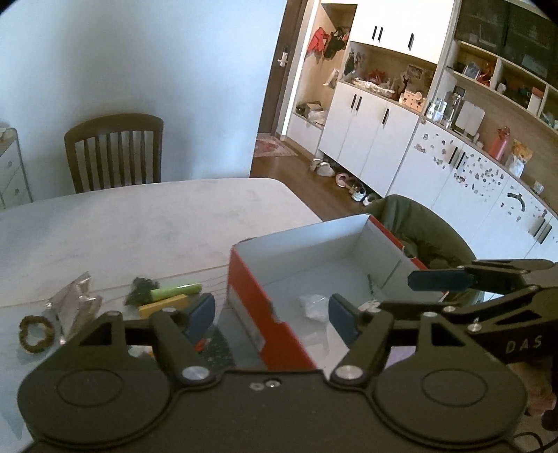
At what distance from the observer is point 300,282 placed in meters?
0.435

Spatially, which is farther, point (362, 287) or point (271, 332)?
point (362, 287)

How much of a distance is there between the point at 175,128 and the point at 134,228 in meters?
0.819

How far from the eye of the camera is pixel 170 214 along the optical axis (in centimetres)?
49.0

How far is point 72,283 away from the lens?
1.024ft

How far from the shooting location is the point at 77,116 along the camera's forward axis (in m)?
0.717

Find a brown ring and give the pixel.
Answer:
[37,335]

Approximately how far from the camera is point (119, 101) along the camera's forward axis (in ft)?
2.663

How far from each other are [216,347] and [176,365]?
0.278 meters

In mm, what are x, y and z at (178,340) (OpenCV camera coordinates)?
(-31, 33, 76)

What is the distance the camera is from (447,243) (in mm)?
622

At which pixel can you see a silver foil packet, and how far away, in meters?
(75, 300), 0.297 meters

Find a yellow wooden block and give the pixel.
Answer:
(164, 305)

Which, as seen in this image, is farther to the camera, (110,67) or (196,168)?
(196,168)

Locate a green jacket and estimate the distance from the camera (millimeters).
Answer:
[419, 223], 673 millimeters

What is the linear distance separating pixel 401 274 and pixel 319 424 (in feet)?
1.376

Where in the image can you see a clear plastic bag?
(314, 307)

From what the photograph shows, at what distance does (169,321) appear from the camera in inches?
3.49

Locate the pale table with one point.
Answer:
(140, 223)

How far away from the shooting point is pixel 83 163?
0.793 meters

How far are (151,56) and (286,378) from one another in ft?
3.822

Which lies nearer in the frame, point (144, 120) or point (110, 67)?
point (110, 67)

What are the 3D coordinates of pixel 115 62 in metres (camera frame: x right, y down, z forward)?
(-0.614, -0.682, 0.688)
